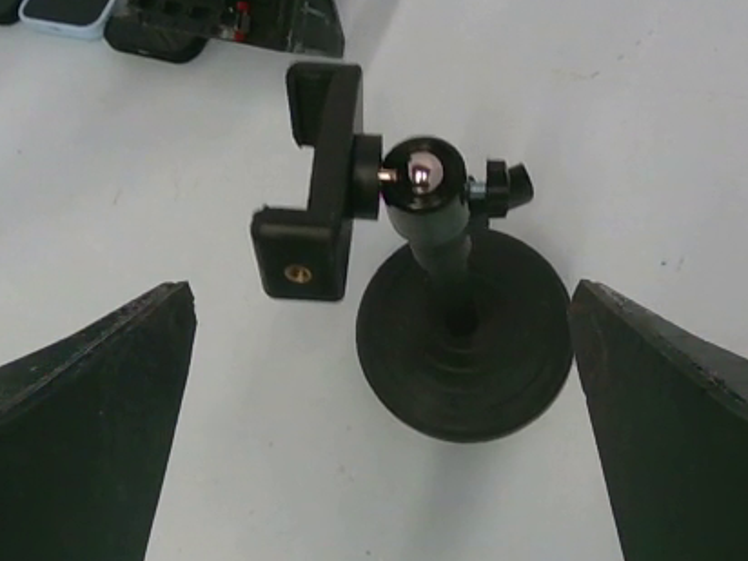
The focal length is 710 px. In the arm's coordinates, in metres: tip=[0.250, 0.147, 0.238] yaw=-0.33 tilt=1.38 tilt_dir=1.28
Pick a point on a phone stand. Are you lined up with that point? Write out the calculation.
Phone stand: pixel (463, 316)
Going straight down, the gripper lands at: (469, 466)
Error right in the image: about 0.004 m
Error up in the image: about 0.063 m
Image right, in the arm's axes = (cos(yaw), sin(yaw)) = (cos(-0.33), sin(-0.33)) = (0.946, -0.324)
Image up, in the arm's axes = (-sin(yaw), cos(yaw)) = (0.324, 0.946)
Move = error right * image right + error up * image up = 0.004 * (0.946, -0.324) + 0.063 * (0.324, 0.946) = (0.024, 0.058) m
New position = tip + move = (0.250, 0.147) + (0.024, 0.058) = (0.274, 0.205) m
Length of the move = sqrt(0.024^2 + 0.058^2) = 0.063 m
Lined up (within 0.02 m)? 0.063 >= 0.02, so no
